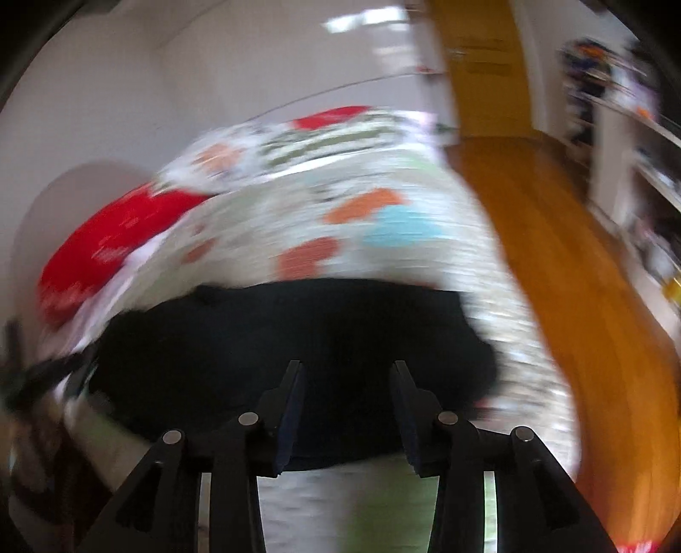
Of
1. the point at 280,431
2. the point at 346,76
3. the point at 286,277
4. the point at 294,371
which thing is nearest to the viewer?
the point at 280,431

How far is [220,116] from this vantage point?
1.773 meters

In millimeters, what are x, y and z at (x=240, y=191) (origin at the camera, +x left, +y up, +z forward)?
(303, 329, 696)

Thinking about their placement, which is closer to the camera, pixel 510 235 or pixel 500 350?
pixel 500 350

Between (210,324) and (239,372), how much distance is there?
73 millimetres

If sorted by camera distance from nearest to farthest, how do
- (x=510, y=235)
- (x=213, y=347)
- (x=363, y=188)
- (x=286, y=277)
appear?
(x=213, y=347)
(x=286, y=277)
(x=363, y=188)
(x=510, y=235)

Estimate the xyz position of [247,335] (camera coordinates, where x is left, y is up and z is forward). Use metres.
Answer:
(0.084, -0.030, 0.222)

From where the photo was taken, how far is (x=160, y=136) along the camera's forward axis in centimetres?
155.0

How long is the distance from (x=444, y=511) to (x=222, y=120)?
106.34 inches

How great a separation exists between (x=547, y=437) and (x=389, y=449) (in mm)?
115

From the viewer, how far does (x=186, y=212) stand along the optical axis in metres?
0.792

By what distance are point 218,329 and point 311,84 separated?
2.191 metres

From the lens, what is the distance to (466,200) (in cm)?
39.3

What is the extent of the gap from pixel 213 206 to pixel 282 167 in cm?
23.8

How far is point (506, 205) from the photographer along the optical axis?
3.856ft

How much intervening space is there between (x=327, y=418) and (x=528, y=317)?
0.230m

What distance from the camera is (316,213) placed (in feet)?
1.317

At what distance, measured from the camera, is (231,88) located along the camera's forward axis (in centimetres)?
156.6

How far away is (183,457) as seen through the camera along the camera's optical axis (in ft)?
0.188

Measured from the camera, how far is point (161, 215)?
73.8 cm

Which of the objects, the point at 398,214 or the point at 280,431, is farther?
the point at 398,214

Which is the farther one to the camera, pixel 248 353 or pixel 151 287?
pixel 151 287

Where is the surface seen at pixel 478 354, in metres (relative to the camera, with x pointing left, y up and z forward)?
(-0.102, -0.039, 0.176)
